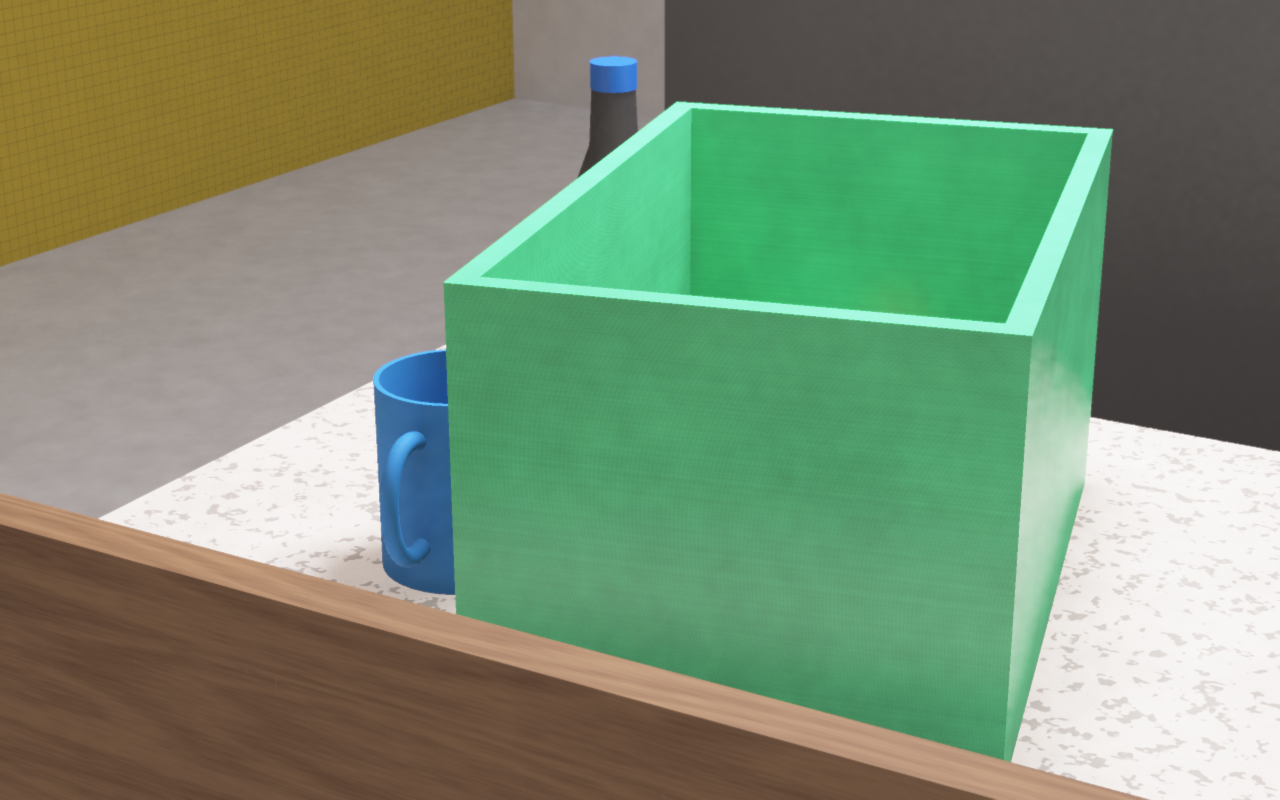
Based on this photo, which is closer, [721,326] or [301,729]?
[301,729]

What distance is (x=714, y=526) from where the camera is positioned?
0.934 m

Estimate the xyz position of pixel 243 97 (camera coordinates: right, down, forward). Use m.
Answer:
(-0.855, -0.652, 4.514)

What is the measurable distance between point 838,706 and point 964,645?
0.067 meters

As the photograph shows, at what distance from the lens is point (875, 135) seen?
1.231 m

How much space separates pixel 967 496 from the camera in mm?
894

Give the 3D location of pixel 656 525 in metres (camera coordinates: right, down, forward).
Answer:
(0.007, 0.056, 0.943)

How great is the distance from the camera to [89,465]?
308.0cm

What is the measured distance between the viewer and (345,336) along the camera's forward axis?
3624 mm

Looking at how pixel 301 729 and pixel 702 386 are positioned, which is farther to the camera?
pixel 702 386

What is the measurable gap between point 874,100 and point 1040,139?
1.585 feet

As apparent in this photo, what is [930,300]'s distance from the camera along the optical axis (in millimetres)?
1255

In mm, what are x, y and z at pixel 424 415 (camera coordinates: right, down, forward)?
(-113, 8, 1102)

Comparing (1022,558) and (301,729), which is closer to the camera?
(301,729)

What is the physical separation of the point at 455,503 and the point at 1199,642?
39.9 cm

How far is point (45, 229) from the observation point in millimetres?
4097

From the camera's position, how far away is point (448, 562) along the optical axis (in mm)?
1129

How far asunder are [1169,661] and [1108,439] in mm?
305

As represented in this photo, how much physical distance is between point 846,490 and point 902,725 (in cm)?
11.5

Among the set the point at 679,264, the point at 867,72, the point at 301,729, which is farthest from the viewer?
the point at 867,72

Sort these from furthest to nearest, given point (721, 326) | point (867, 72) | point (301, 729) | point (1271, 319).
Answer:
point (867, 72)
point (1271, 319)
point (721, 326)
point (301, 729)

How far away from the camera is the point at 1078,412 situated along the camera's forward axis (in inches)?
45.84

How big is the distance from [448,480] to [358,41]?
3.837 metres
